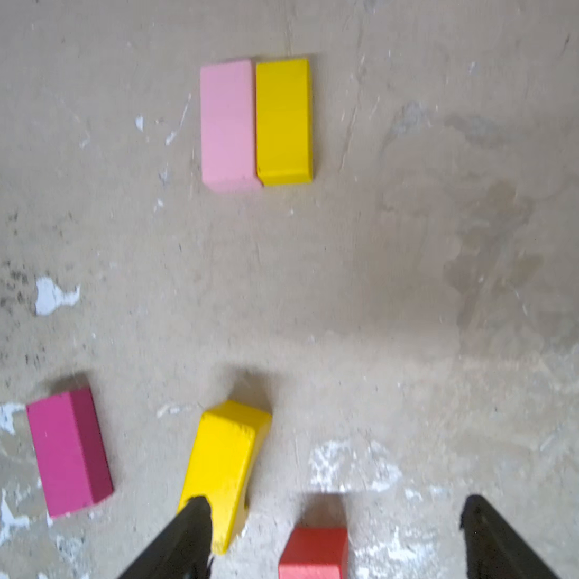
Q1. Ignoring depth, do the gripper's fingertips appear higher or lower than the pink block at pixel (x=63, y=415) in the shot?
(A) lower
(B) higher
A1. A

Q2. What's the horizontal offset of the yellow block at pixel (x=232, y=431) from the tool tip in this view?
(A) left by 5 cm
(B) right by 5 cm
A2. A

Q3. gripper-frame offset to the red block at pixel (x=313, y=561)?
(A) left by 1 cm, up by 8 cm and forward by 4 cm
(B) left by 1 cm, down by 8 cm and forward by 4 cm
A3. B

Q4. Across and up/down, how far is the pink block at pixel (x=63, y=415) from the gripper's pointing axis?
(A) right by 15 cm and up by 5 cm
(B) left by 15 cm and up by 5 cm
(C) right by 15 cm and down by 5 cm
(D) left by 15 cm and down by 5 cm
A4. D

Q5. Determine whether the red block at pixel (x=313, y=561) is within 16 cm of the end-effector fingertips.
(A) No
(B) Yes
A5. B

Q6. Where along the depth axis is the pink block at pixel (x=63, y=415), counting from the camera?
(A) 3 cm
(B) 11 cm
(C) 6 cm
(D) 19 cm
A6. D

